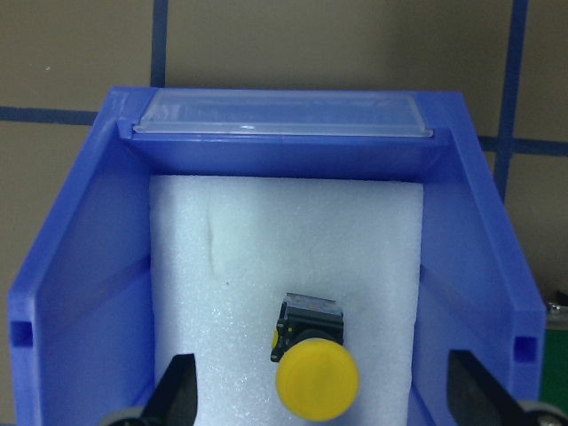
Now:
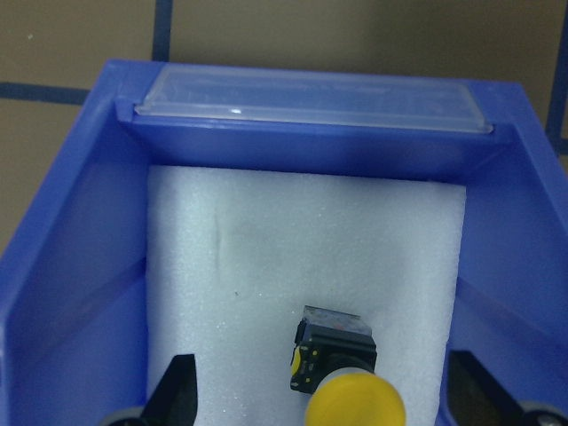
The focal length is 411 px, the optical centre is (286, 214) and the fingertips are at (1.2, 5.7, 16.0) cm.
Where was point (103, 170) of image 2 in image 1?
[108, 181]
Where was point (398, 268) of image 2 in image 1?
[366, 258]
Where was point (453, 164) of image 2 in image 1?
[408, 165]
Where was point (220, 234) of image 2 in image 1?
[212, 233]
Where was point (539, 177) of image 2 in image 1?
[469, 175]
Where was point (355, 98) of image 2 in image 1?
[318, 112]
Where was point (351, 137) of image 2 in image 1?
[315, 145]
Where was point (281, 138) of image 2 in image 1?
[258, 148]
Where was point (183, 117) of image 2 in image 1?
[174, 133]
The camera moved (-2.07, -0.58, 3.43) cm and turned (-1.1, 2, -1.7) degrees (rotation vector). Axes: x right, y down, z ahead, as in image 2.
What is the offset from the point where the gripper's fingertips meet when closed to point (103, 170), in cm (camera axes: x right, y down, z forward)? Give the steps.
Same point in image 1: (108, 181)
Lens distortion: small, but the shift is too small to rely on once the turn is undone
Estimated depth ≈ 17.3 cm
Right of the camera = (x - centre x) * depth / focal length = (103 - 286) * 17.3 / 411 = -7.7 cm
Down from the camera = (y - centre y) * depth / focal length = (170 - 214) * 17.3 / 411 = -1.9 cm
Offset = (right, down, depth) - fingertips = (-7.7, -1.9, 17.3) - (1.2, 5.7, 16.0) = (-8.9, -7.6, 1.3) cm
Is that point where the fingertips would close? no
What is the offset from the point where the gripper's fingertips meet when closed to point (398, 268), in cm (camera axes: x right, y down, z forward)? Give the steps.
Same point in image 1: (366, 258)
Lens distortion: small
Corrected for the turn = (366, 258) rotated by (1.1, -2, 1.7) degrees = (350, 252)
Disparity in x = 350 - 398 = -48 px
Pixels from centre = 350 - 286 = 64 px
Depth = (focal length * move right - pixels from centre * move ahead) / disparity = (411 * (-2.07) - 64 * 3.43) / (-48) = (-850.77 - 219.52) / (-48) = -1070.29 / (-48) = 22.3 cm
Right of the camera = (x - centre x) * depth / focal length = (398 - 286) * 22.3 / 411 = 6.1 cm
Down from the camera = (y - centre y) * depth / focal length = (268 - 214) * 22.3 / 411 = 2.9 cm
Offset = (right, down, depth) - fingertips = (6.1, 2.9, 22.3) - (1.2, 5.7, 16.0) = (4.9, -2.8, 6.3) cm
Is that point where the fingertips would close? no
